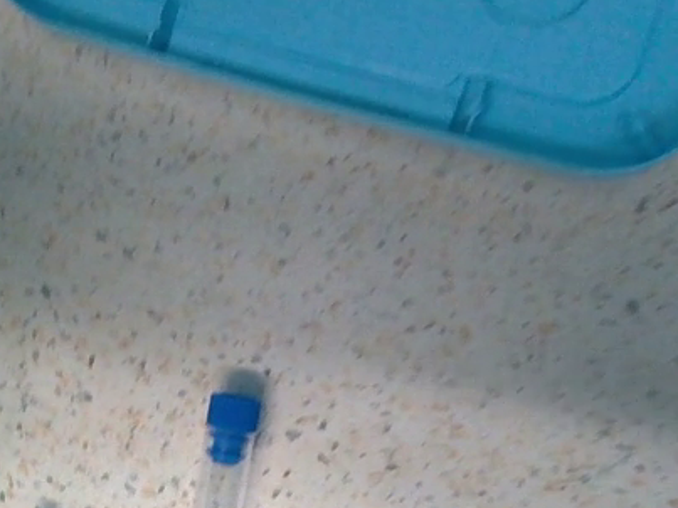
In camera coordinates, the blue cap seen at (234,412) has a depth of 19.8 cm.
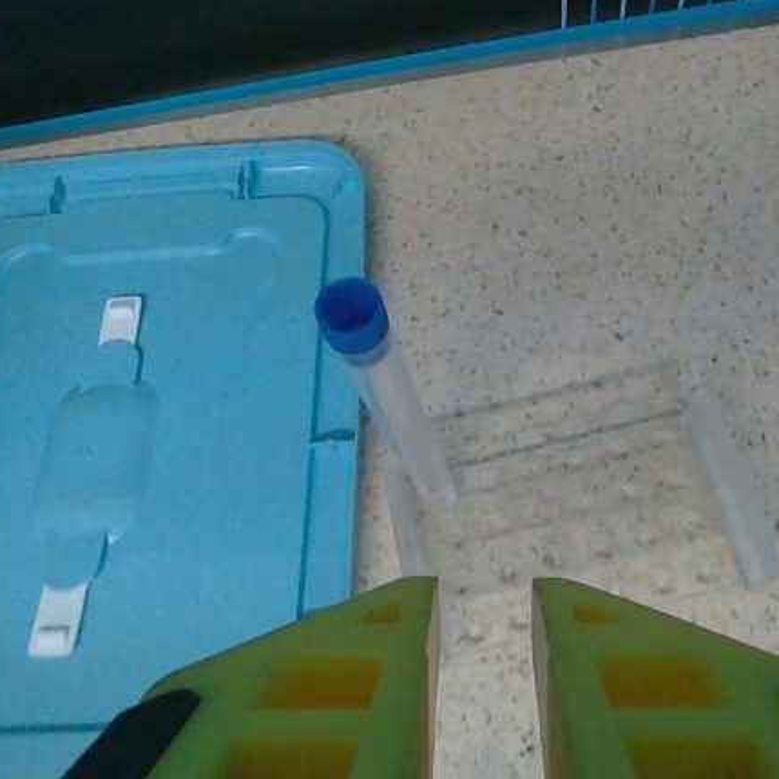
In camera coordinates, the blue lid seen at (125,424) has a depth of 32.2 cm.
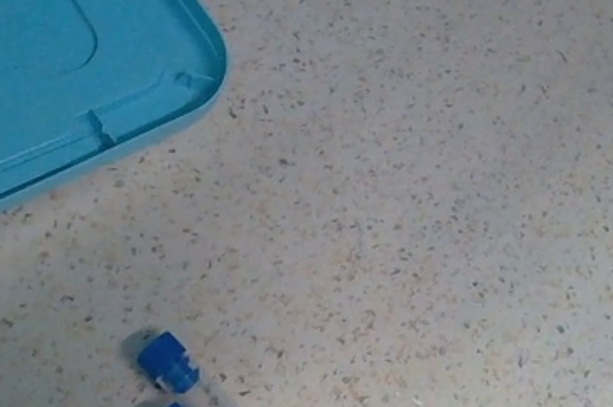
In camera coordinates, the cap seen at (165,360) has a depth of 22.7 cm.
